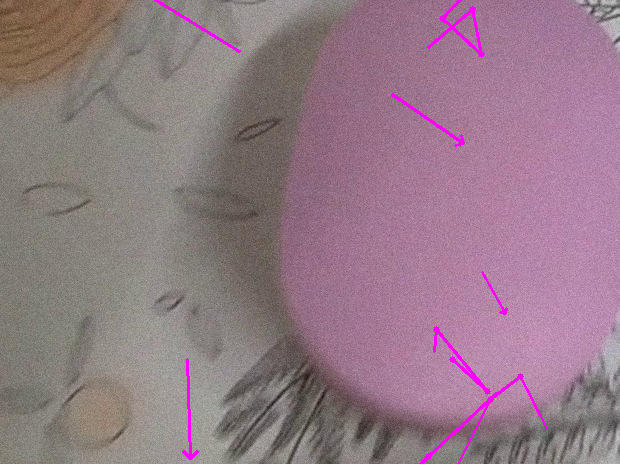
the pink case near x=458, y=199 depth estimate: 3.7 inches.
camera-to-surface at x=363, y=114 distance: 3.9 inches.
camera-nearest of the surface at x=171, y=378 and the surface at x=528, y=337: The surface at x=528, y=337.
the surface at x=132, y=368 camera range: 4.4 inches.
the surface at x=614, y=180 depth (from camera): 3.8 inches.
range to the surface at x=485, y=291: 3.6 inches.
